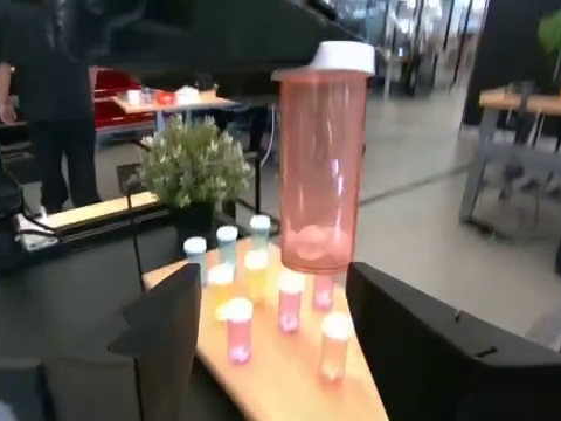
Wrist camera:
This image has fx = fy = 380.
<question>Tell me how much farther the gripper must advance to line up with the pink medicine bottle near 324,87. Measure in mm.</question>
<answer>42</answer>
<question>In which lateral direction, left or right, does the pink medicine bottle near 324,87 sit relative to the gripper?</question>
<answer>right</answer>
